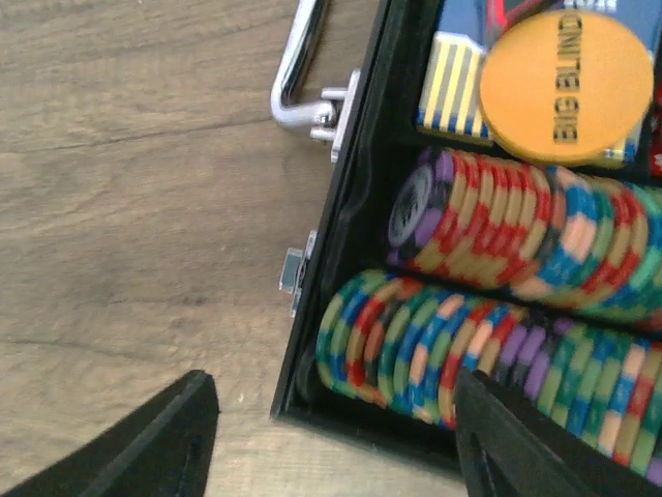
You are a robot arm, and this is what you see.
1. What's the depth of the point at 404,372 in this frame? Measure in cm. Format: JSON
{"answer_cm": 11.2}
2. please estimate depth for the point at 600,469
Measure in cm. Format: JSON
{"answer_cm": 5.4}
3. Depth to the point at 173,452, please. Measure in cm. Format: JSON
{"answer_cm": 6.2}
